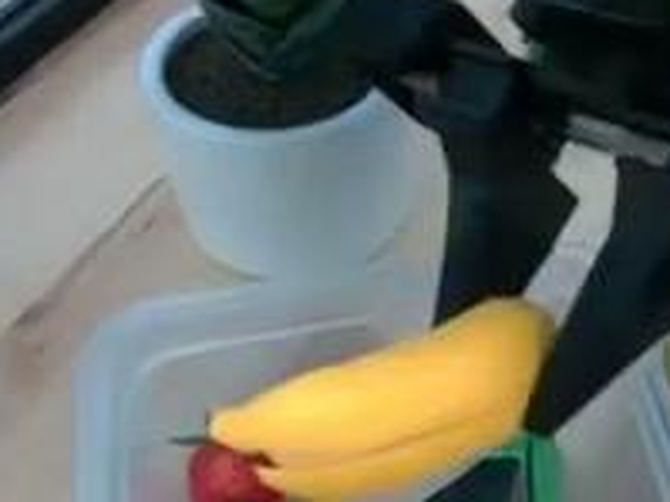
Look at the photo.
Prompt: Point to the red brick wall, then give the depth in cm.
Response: This image doesn't seem to have a red brick wall in it.

Prompt: Camera-to-pixel (600, 133) range?
Response: about 29.2 cm

Prompt: Locate a yellow banana and estimate the distance from the camera (cm).
Response: (382, 405), 25.4 cm

